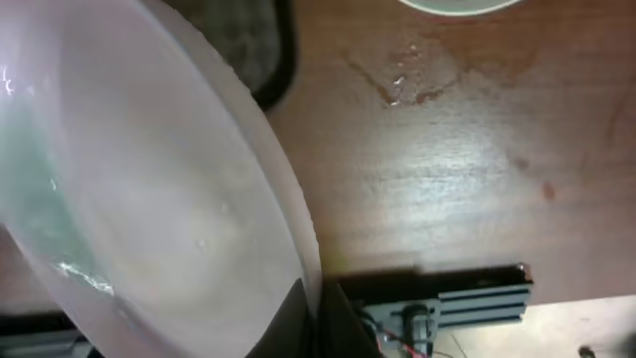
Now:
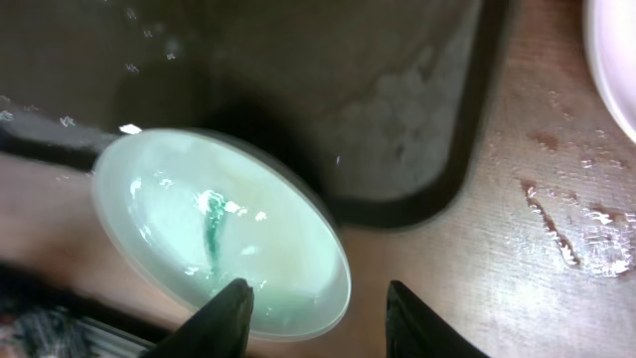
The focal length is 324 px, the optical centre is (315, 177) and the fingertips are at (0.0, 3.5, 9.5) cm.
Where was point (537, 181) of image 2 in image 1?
[348, 47]
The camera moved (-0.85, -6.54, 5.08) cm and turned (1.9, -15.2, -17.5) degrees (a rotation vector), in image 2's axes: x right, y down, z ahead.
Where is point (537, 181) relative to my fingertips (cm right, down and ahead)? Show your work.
Same point in image 1: (348, 47)
Lens distortion: small
Corrected for the turn = (348, 47) rotated by (-1.9, 15.2, 17.5) degrees = (477, 80)
Disparity in y = 80 - 181 = -101 px
Pixels from centre = 80 - 177 = -97 px
Depth = (focal length · move down - pixels from centre · move ahead) / disparity = (324 · (-6.54) - (-97) · 5.08) / (-101) = (-2118.96 - (-492.76)) / (-101) = -1626.2 / (-101) = 16.1 cm
Right of the camera ≈ 11.2 cm
Down from the camera ≈ 0.2 cm
Offset = (right, down, depth) - fingertips = (11.2, 0.2, 16.1) - (0.0, 3.5, 9.5) = (11.2, -3.3, 6.6) cm
If I closed now, would that point be between the fingertips? no
